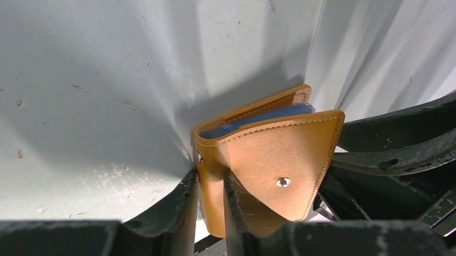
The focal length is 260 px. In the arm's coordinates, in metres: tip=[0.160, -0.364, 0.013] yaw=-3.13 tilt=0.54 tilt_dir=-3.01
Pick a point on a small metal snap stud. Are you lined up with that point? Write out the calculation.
Small metal snap stud: pixel (284, 183)
Where the gripper would land: (209, 176)
Error right in the image ≈ 0.040 m
Error up in the image ≈ -0.010 m
Image right, in the arm's axes = (cos(yaw), sin(yaw)) = (cos(-3.13), sin(-3.13)) = (-1.000, -0.012)
Image up, in the arm's axes = (-sin(yaw), cos(yaw)) = (0.012, -1.000)
Move = error right · image right + error up · image up = 0.040 · (-1.000, -0.012) + (-0.010) · (0.012, -1.000) = (-0.040, 0.010) m
Target = tip + move = (0.160, -0.364) + (-0.040, 0.010) = (0.120, -0.354) m
Length of the move = √((-0.040)² + 0.010²) = 0.041 m
Lined up (within 0.02 m)? 0.041 ≥ 0.02, so no
